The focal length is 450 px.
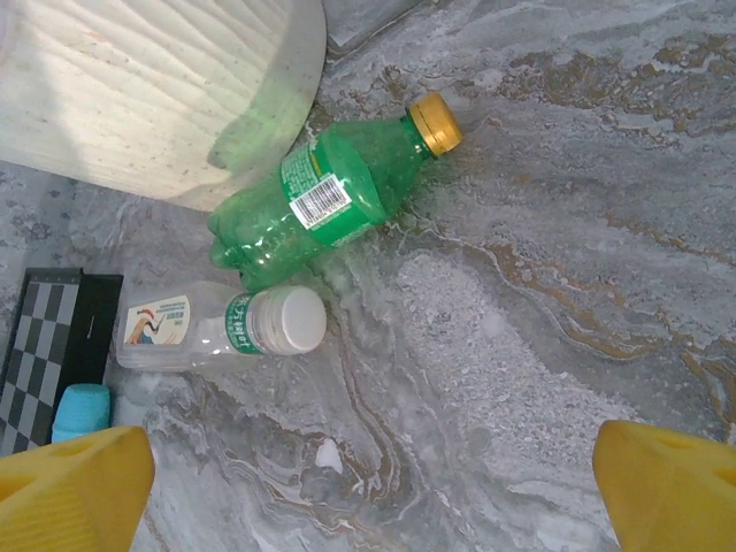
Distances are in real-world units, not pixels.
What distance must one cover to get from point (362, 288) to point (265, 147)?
136 mm

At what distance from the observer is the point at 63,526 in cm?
6.9

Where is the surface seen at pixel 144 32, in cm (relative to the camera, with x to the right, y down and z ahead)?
(-12.1, -13.1, 23.8)

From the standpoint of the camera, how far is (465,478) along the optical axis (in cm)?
21.3

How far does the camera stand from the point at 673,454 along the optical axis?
0.074 metres

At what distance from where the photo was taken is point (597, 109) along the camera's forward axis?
0.208m

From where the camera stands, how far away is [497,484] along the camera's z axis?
0.203 metres

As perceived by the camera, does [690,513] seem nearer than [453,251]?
Yes

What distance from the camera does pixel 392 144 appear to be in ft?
0.773

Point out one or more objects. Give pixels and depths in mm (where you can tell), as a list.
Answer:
- clear labelled bottle [219,322]
- green bottle [334,196]: 233 mm

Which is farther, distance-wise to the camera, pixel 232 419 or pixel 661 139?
pixel 232 419

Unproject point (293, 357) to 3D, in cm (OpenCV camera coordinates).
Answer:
(-5.0, 5.4, 29.9)

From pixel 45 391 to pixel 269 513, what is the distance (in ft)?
1.015

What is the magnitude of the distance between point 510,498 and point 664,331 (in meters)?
0.097

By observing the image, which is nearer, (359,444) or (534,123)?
(534,123)

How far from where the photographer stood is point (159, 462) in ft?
1.223

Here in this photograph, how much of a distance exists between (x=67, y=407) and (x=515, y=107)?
446 mm

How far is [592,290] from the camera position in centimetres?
19.4
